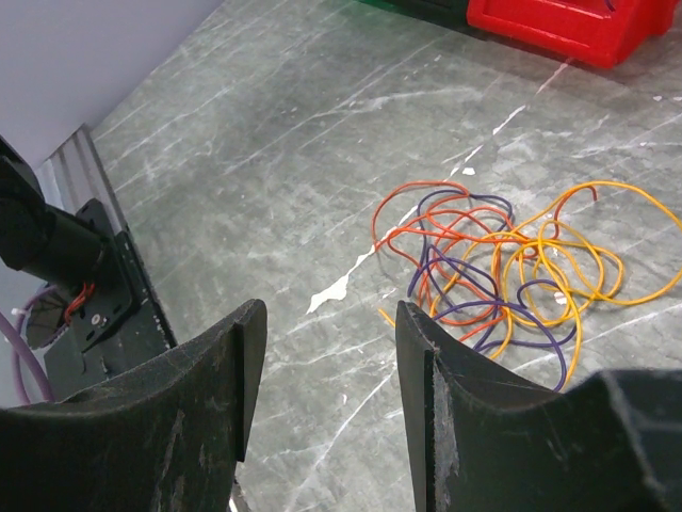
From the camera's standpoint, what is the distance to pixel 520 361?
251mm

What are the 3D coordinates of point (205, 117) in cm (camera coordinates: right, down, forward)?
(-15.5, -15.7, 52.8)

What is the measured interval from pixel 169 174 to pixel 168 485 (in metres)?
0.48

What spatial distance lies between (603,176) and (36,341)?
524 millimetres

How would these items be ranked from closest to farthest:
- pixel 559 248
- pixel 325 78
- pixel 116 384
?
1. pixel 116 384
2. pixel 559 248
3. pixel 325 78

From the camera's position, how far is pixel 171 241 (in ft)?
1.48

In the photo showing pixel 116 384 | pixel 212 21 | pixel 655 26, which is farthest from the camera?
pixel 212 21

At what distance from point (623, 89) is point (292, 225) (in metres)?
0.26

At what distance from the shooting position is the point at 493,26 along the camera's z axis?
335mm

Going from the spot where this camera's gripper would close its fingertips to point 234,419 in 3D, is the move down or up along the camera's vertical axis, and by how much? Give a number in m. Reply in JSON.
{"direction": "down", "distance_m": 0.020}

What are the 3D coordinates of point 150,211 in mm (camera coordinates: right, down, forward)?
(-201, -47, 492)

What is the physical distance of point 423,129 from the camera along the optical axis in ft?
1.19

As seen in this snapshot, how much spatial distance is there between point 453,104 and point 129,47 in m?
0.51

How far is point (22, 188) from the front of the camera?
38.0 centimetres

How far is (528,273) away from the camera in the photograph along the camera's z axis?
271 mm

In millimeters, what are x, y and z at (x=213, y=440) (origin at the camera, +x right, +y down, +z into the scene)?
(-25, 36, 92)

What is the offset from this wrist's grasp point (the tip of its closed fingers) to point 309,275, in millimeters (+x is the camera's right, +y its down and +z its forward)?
(-20, -3, 199)

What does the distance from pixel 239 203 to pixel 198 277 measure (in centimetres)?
7.7

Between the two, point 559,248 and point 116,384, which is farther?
point 559,248

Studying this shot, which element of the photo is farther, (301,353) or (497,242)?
(301,353)

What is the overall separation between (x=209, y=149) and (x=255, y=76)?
0.337 feet

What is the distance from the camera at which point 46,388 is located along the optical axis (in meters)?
0.42

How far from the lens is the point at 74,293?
0.45 metres

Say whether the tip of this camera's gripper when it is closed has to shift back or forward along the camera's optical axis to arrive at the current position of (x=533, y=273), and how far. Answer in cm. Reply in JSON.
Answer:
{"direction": "forward", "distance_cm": 12.0}

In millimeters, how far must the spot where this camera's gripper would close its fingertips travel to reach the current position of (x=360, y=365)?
155

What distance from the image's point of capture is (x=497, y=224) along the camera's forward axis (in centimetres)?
29.6
